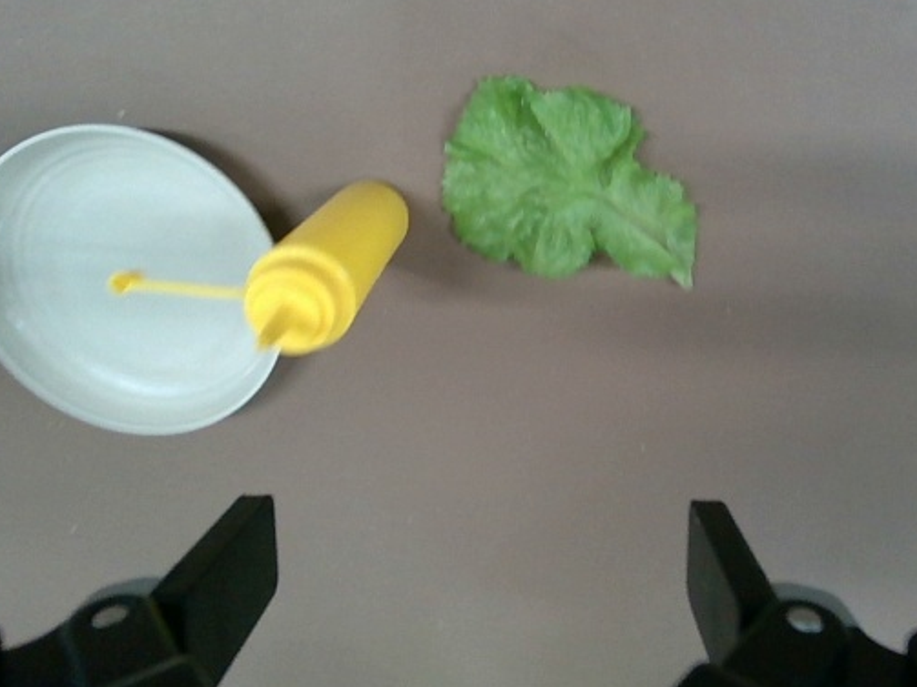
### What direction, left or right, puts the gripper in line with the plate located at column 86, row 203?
left

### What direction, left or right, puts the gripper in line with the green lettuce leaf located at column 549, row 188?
right

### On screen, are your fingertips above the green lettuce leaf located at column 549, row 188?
no

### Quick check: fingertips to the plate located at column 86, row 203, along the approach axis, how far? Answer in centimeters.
27.3

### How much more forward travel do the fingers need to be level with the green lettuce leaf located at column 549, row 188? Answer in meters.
0.255

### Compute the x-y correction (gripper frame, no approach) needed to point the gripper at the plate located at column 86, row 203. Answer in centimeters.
left by 25.9; up by 6.3

